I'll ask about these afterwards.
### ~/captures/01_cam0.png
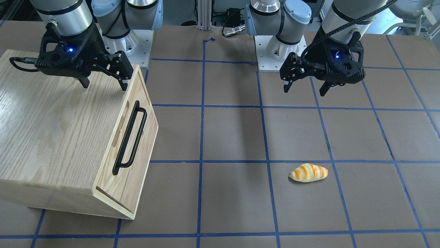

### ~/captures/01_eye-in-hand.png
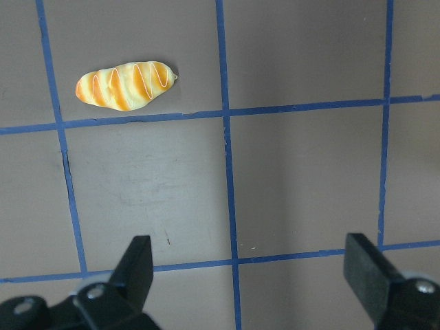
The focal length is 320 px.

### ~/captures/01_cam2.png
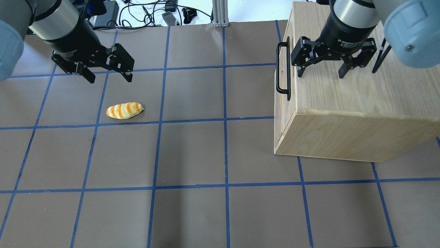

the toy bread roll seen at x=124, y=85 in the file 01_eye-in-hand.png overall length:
0.136 m.
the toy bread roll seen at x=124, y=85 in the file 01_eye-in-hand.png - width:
0.060 m.
